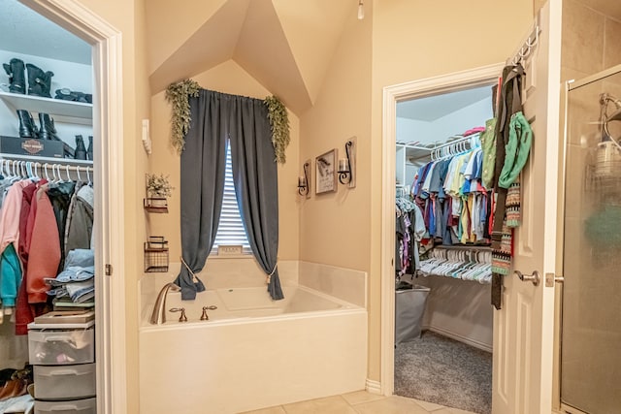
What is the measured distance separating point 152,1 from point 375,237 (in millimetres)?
2217

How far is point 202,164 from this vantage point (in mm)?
3064

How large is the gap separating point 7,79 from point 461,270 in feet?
12.9

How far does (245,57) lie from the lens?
3.13 meters

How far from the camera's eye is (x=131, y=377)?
1.68 m

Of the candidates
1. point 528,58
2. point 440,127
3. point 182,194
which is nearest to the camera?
point 528,58

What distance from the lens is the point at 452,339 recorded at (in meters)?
3.24

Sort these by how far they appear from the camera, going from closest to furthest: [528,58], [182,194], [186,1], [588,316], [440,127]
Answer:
1. [528,58]
2. [588,316]
3. [186,1]
4. [182,194]
5. [440,127]

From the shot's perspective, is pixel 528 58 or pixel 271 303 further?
pixel 271 303

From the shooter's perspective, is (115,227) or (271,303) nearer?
(115,227)

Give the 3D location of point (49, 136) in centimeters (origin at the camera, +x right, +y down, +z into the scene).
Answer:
(-197, -53, 243)

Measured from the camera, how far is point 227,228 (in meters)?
3.25

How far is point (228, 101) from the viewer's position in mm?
3182

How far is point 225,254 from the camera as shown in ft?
10.6

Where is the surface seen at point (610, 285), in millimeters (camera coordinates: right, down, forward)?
(1715, 449, 1849)

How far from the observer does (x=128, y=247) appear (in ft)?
5.35

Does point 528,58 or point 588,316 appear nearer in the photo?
point 528,58

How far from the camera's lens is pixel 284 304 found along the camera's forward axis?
320cm

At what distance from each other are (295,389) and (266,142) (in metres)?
2.24

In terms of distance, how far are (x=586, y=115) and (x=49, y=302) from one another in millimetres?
3502

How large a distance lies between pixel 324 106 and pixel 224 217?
146 centimetres

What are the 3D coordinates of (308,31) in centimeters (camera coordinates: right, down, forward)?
(-2, -141, 261)

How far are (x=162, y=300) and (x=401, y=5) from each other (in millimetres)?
2558
